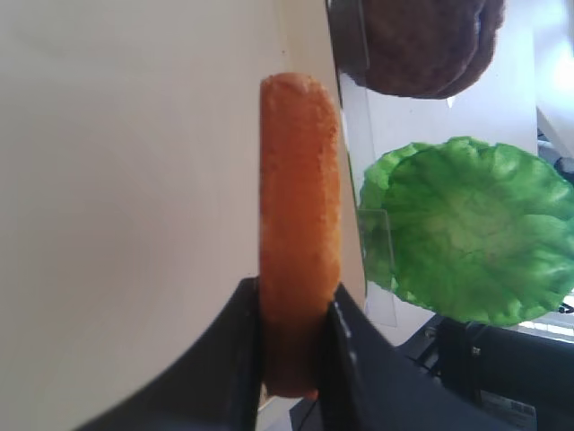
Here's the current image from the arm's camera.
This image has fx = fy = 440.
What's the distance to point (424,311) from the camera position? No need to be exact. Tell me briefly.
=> Relative to the camera, point (424,311) sits at a depth of 15 in.
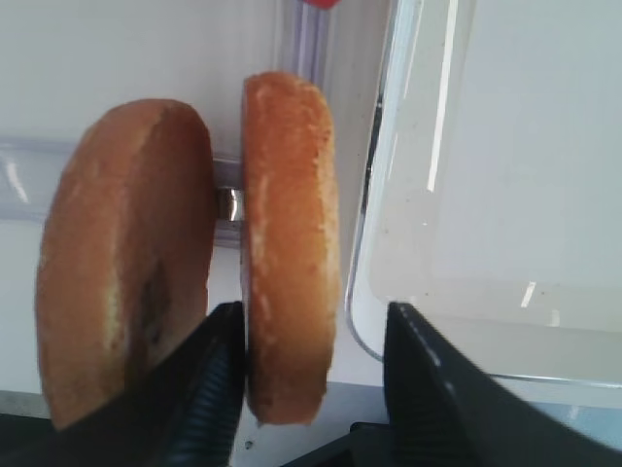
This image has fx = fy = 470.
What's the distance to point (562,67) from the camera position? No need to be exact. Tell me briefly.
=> Relative to the camera, point (562,67) sits at a depth of 6 in.
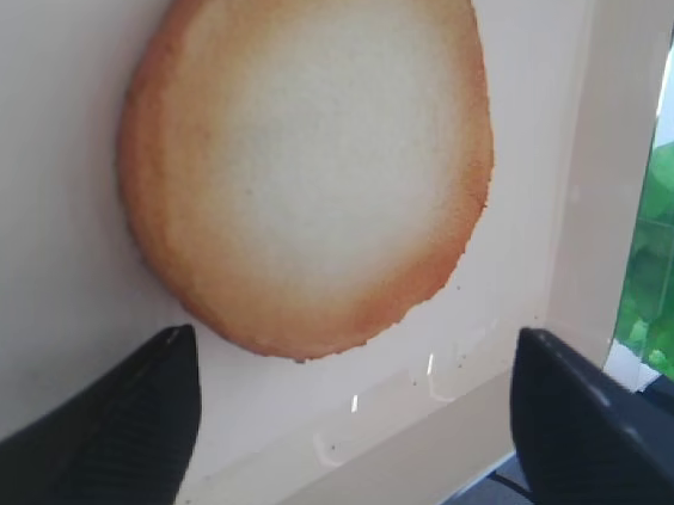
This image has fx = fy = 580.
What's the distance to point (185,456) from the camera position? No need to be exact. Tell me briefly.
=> Relative to the camera, point (185,456) sits at a depth of 5 in.
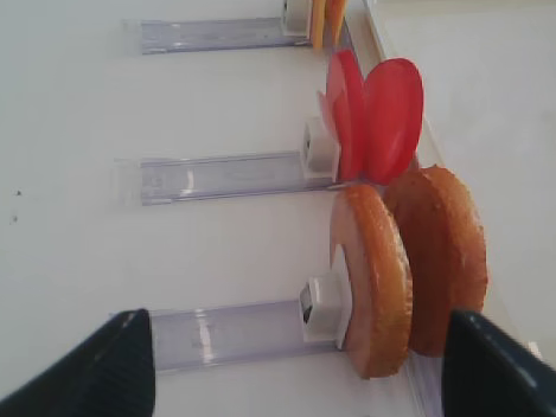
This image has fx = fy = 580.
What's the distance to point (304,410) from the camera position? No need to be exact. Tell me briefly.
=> Relative to the camera, point (304,410) sits at a depth of 12 in.
